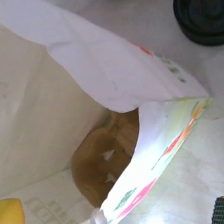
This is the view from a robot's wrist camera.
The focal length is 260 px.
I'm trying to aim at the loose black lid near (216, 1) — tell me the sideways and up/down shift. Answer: 115 mm right / 57 mm up
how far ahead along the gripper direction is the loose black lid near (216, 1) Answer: around 258 mm
